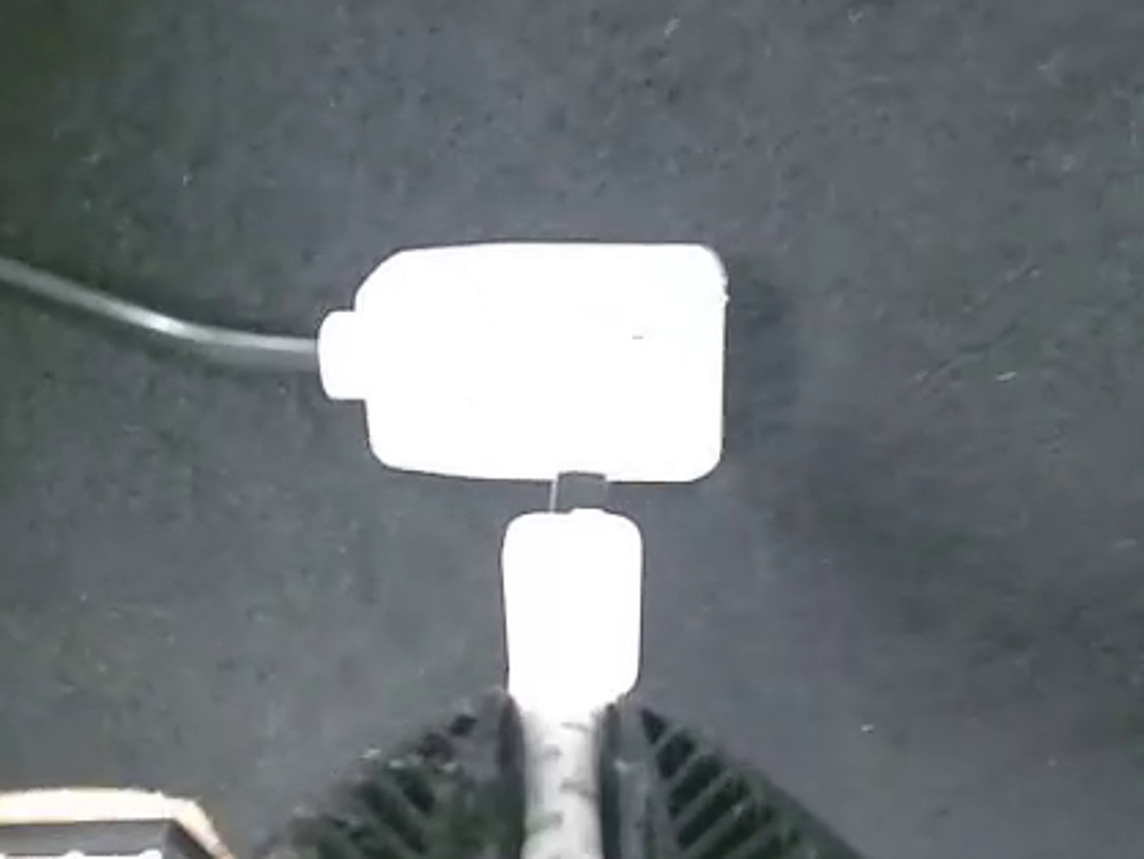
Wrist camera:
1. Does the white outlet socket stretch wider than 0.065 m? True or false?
false
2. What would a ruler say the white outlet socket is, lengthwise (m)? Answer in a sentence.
The object referred to as the white outlet socket is roughly 0.058 m long.
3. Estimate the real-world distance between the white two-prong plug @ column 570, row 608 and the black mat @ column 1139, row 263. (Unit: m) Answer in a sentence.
The estimated distance from the black mat to the white two-prong plug is 0.102 m.
